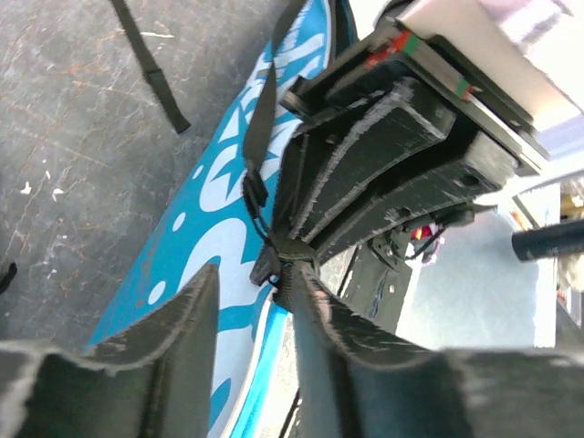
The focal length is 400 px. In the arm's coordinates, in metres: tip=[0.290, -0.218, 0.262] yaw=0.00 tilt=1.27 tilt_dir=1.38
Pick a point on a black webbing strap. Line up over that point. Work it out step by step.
Black webbing strap: at (152, 72)
Where the gripper would land: (113, 319)
Offset right in the picture: about 0.014 m
Offset up in the picture: about 0.273 m
Picture right, in the arm's axes = (cos(yaw), sin(yaw)) = (cos(0.00), sin(0.00)) = (1.000, 0.000)
Picture up, in the arm's axes = (-sin(yaw), cos(yaw)) = (0.000, 1.000)
Move = offset right * picture right + offset up * picture up = 0.014 * (1.000, 0.000) + 0.273 * (0.000, 1.000) = (0.014, 0.273) m
New position = tip + move = (0.290, -0.218) + (0.014, 0.273) = (0.304, 0.055) m
Distance to move = sqrt(0.014^2 + 0.273^2) = 0.273 m
Lined up before the move (within 0.02 m)? 0.273 >= 0.02, so no
